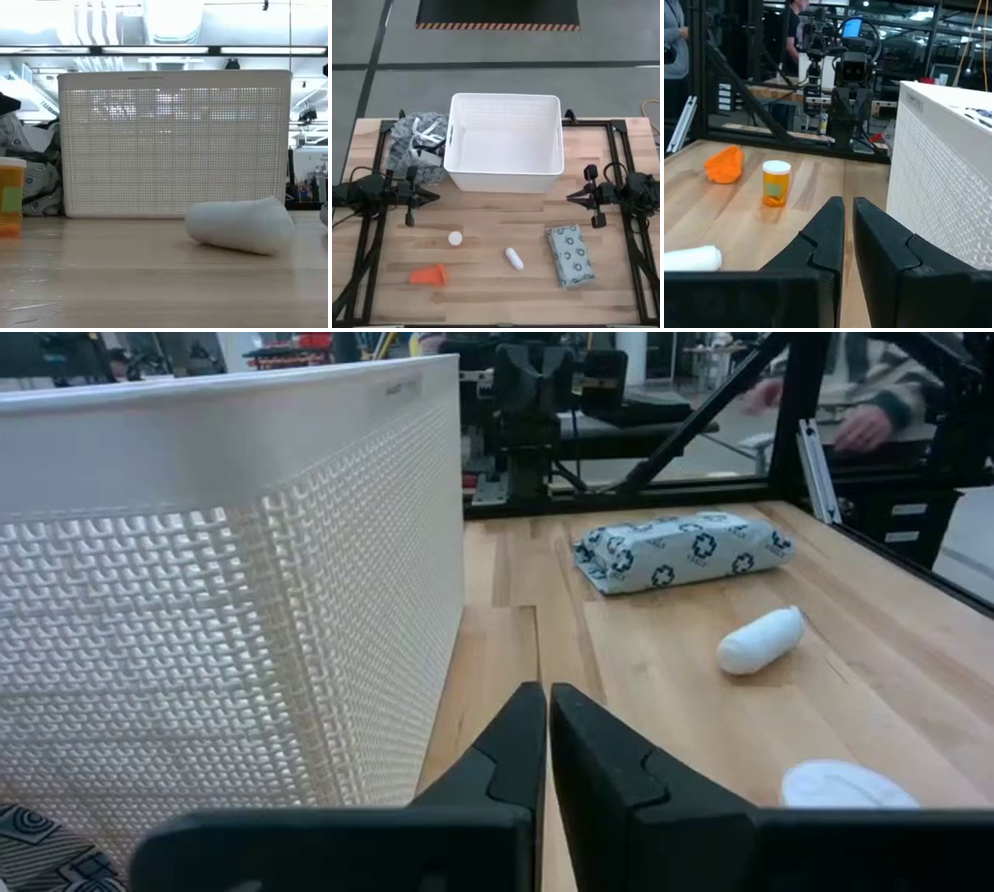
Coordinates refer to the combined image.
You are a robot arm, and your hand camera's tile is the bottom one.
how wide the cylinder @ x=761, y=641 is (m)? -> 0.033 m
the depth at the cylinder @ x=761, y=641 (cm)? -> 35.9 cm
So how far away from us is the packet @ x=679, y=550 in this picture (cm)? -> 49.1 cm
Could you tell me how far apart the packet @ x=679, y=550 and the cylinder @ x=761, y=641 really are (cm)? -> 15.6 cm
